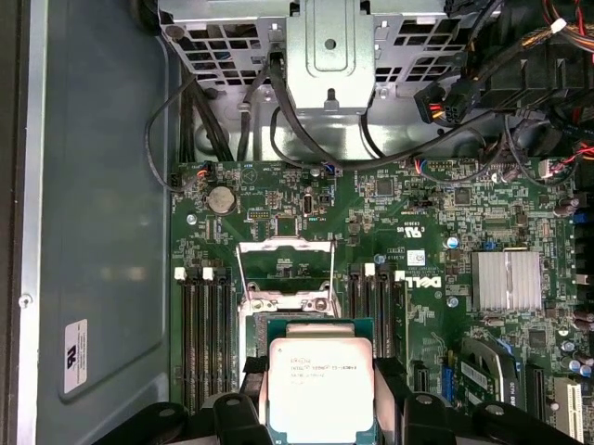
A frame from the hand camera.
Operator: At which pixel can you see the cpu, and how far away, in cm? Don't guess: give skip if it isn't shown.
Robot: x=319, y=390, 14.4 centimetres
